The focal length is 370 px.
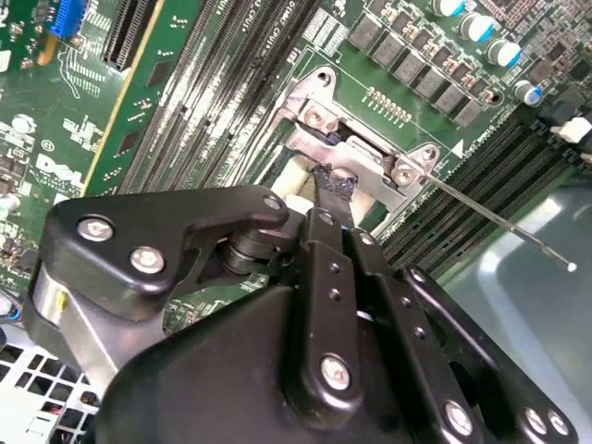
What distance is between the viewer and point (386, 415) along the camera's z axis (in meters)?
0.070

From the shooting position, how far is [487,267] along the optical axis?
0.185 m

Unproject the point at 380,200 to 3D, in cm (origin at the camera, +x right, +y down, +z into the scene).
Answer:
(3.8, -0.9, 16.2)

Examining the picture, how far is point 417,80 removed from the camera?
0.134 metres

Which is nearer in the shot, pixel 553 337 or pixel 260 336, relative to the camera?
pixel 260 336

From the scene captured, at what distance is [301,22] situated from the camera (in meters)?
0.129

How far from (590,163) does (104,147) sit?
7.23 inches

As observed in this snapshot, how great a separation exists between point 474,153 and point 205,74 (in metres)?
0.115

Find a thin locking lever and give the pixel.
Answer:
(475,204)

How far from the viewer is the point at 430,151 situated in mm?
157

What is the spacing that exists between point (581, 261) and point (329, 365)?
0.462 feet

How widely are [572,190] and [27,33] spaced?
0.220 meters

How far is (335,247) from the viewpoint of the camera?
0.352 feet

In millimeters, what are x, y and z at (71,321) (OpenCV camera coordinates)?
(-42, 19, 68)

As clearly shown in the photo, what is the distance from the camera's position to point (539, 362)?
0.471 feet

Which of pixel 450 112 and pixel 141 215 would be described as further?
pixel 450 112

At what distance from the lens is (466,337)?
0.328ft

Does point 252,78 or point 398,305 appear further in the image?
point 252,78
